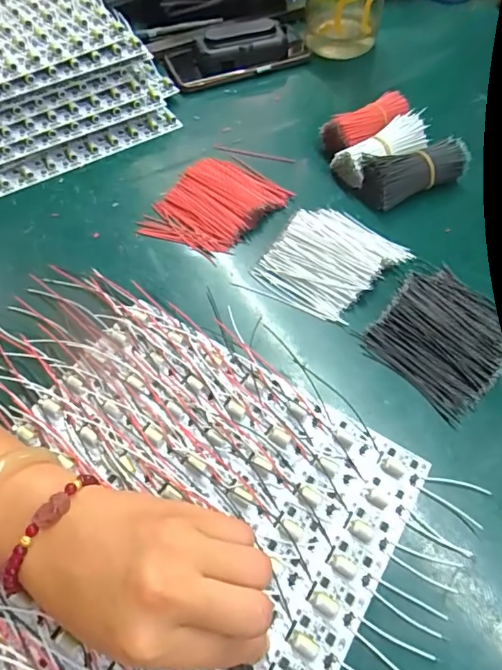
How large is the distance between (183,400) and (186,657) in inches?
6.10

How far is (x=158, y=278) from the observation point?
388 mm

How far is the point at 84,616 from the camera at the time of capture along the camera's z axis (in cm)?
20.5

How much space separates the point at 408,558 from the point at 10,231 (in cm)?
40.8

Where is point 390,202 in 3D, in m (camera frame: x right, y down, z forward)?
(0.123, -0.117, 0.415)

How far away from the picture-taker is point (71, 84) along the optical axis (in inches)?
18.11

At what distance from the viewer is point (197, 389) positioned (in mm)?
328

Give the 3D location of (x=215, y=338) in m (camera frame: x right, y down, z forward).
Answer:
(-0.027, 0.002, 0.353)

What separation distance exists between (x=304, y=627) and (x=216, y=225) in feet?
0.996

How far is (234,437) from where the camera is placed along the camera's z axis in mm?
310

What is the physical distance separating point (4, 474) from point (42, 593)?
2.34 inches

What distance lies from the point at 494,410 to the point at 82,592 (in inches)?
10.73

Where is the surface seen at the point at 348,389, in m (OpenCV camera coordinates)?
(0.069, 0.039, 0.333)

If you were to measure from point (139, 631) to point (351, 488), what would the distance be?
0.151 meters

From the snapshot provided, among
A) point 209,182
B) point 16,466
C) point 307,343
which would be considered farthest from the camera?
point 209,182

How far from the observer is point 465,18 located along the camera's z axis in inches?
22.84

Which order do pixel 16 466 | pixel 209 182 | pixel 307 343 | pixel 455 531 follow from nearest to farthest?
pixel 16 466
pixel 455 531
pixel 307 343
pixel 209 182

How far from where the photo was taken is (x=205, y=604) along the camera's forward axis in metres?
0.199

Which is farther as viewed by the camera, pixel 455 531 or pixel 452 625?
pixel 455 531

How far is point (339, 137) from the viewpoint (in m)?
0.447

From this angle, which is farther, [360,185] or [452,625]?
[360,185]

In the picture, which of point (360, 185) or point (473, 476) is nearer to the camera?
point (473, 476)

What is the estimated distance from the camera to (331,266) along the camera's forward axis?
373mm
